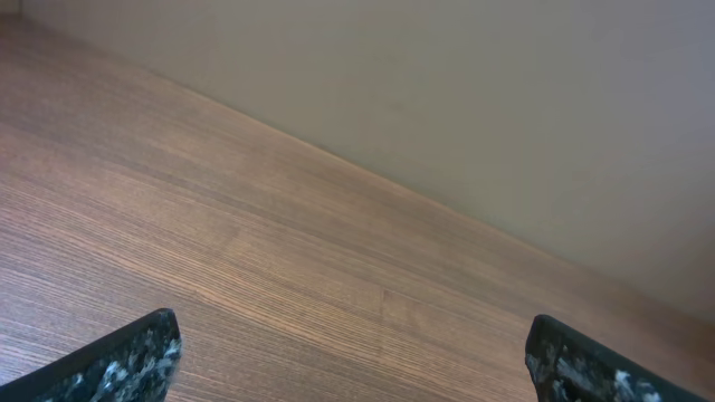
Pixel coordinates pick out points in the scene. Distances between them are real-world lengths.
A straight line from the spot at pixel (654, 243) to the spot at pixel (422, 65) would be 56.2 cm long.
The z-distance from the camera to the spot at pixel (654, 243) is 68.4 cm.
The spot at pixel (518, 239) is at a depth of 68.1 cm.
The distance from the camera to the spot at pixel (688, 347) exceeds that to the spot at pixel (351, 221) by 13.7 cm.
